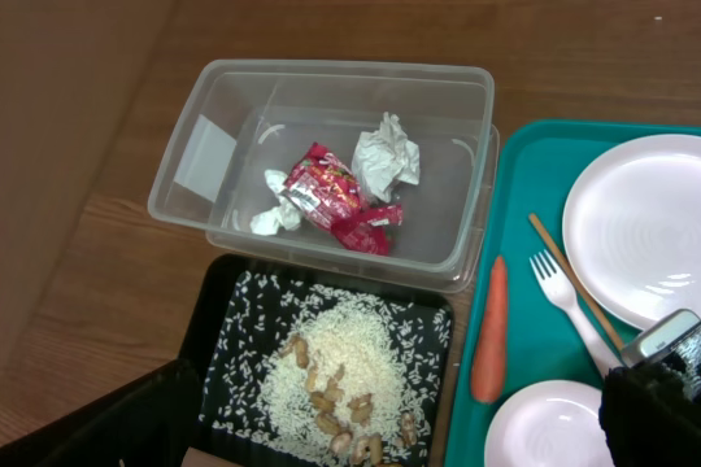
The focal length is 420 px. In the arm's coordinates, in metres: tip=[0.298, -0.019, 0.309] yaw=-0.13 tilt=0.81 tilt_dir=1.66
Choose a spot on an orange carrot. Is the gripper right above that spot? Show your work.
Orange carrot: pixel (492, 344)
Where the gripper would land: (476, 381)
Offset right in the image ≈ 0.016 m
Offset up in the image ≈ 0.031 m
Image right, in the arm's axes = (cos(yaw), sin(yaw)) = (cos(-0.13), sin(-0.13)) = (0.992, -0.130)
Image up, in the arm's axes = (-sin(yaw), cos(yaw)) = (0.130, 0.992)
Move = offset right * image right + offset up * image up = 0.016 * (0.992, -0.130) + 0.031 * (0.130, 0.992) = (0.020, 0.029) m
Target = tip + move = (0.298, -0.019) + (0.020, 0.029) = (0.318, 0.010) m
Distance to move = sqrt(0.020^2 + 0.029^2) = 0.035 m
Lined up (within 0.02 m)? 0.035 >= 0.02, so no
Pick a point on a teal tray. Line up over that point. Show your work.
Teal tray: pixel (552, 148)
Where the gripper would land: (476, 381)
Offset right in the image ≈ 0.087 m
Offset up in the image ≈ 0.226 m
Image right, in the arm's axes = (cos(yaw), sin(yaw)) = (cos(-0.13), sin(-0.13)) = (0.992, -0.130)
Image up, in the arm's axes = (-sin(yaw), cos(yaw)) = (0.130, 0.992)
Move = offset right * image right + offset up * image up = 0.087 * (0.992, -0.130) + 0.226 * (0.130, 0.992) = (0.116, 0.213) m
Target = tip + move = (0.298, -0.019) + (0.116, 0.213) = (0.414, 0.194) m
Distance to move = sqrt(0.116^2 + 0.213^2) = 0.243 m
Already lined up (within 0.02 m)? 0.243 >= 0.02, so no
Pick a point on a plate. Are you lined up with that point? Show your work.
Plate: pixel (684, 227)
Where the gripper would land: (476, 381)
Offset right in the image ≈ 0.191 m
Offset up in the image ≈ 0.131 m
Image right, in the arm's axes = (cos(yaw), sin(yaw)) = (cos(-0.13), sin(-0.13)) = (0.992, -0.130)
Image up, in the arm's axes = (-sin(yaw), cos(yaw)) = (0.130, 0.992)
Move = offset right * image right + offset up * image up = 0.191 * (0.992, -0.130) + 0.131 * (0.130, 0.992) = (0.207, 0.105) m
Target = tip + move = (0.298, -0.019) + (0.207, 0.105) = (0.505, 0.086) m
Distance to move = sqrt(0.207^2 + 0.105^2) = 0.232 m
Lined up (within 0.02 m)? 0.232 >= 0.02, so no
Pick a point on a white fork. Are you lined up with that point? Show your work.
White fork: pixel (554, 284)
Where the gripper would land: (476, 381)
Offset right in the image ≈ 0.075 m
Offset up in the image ≈ 0.084 m
Image right, in the arm's axes = (cos(yaw), sin(yaw)) = (cos(-0.13), sin(-0.13)) = (0.992, -0.130)
Image up, in the arm's axes = (-sin(yaw), cos(yaw)) = (0.130, 0.992)
Move = offset right * image right + offset up * image up = 0.075 * (0.992, -0.130) + 0.084 * (0.130, 0.992) = (0.085, 0.074) m
Target = tip + move = (0.298, -0.019) + (0.085, 0.074) = (0.383, 0.055) m
Distance to move = sqrt(0.085^2 + 0.074^2) = 0.113 m
Lined up (within 0.02 m)? 0.113 >= 0.02, so no
